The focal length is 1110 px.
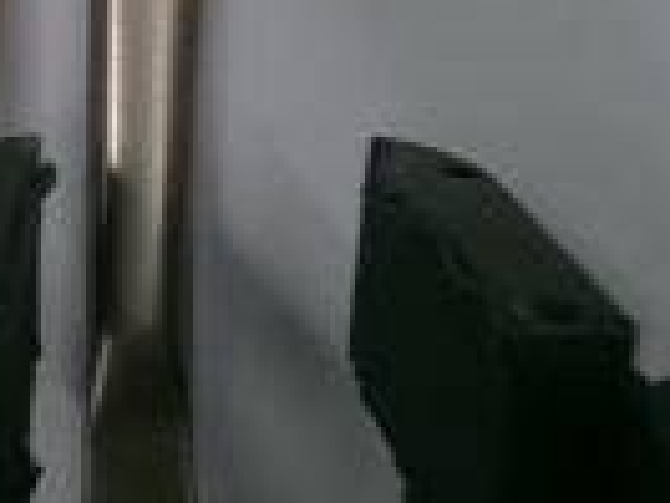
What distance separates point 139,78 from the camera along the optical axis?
11.4cm

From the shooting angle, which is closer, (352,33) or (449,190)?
(449,190)

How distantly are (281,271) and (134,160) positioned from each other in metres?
0.020

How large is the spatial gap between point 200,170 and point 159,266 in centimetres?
1.1

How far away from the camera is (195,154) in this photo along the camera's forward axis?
0.380 ft

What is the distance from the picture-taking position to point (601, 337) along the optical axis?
2.86 inches

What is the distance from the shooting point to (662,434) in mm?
69

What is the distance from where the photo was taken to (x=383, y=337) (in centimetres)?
9.2

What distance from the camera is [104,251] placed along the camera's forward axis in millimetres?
114

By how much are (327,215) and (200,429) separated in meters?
0.026

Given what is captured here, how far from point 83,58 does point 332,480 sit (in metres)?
0.052

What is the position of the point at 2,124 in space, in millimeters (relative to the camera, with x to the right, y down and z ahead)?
(-35, -13, 113)

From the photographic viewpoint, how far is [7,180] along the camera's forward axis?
86 millimetres

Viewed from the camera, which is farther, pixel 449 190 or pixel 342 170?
pixel 342 170

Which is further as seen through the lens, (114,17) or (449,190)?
(114,17)

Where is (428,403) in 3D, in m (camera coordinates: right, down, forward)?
(0.006, 0.011, 0.084)

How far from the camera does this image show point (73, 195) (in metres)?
0.115

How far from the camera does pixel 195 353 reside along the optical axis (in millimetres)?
118

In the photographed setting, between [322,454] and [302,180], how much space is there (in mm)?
29

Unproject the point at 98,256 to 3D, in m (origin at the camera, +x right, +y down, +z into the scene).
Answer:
(-0.025, 0.001, 0.114)

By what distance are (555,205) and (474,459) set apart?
0.053 meters
